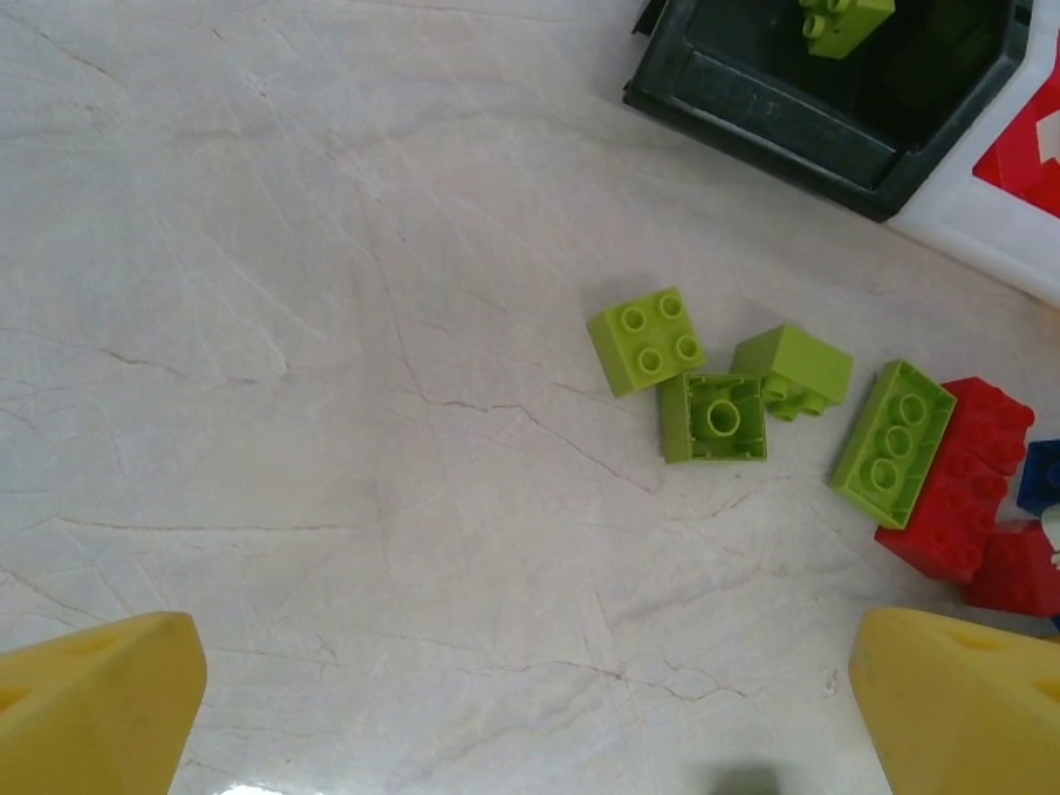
Prompt: If this photo were rotated 90 degrees clockwise, would the diagonally turned red lego at (939, 542) be below or above the lime brick at (646, 340)?
Response: below

Prompt: Which side of the diagonally turned red lego at (939, 542), right or left from the camera's view, is nearer to the lime brick at (646, 340) for a hand to reach in?
Response: left

